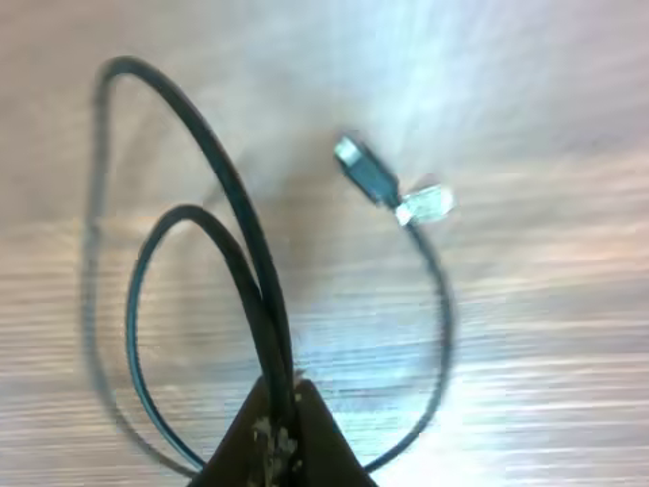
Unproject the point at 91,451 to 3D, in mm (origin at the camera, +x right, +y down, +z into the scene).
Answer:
(-118, 106, 213)

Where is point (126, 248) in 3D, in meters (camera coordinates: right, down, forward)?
(-0.089, 0.002, 0.190)

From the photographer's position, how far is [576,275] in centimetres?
19.0

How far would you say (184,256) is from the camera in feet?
0.624

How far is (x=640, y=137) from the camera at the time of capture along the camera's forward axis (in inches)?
7.00

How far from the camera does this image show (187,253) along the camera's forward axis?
0.190m

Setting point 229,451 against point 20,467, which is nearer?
point 229,451

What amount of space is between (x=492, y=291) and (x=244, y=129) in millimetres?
125

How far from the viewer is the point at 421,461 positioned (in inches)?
8.29

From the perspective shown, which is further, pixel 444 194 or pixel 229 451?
pixel 444 194

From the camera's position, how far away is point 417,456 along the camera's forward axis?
0.210 m

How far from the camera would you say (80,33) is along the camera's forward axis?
0.170 m

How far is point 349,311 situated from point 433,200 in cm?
5.9

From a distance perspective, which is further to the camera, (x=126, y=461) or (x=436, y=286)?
(x=126, y=461)

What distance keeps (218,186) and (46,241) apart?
8.5 centimetres

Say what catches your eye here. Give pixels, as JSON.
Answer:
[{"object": "looped black cable", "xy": [267, 332]}]

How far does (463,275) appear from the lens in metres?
0.191

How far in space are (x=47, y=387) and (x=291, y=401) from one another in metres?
0.185
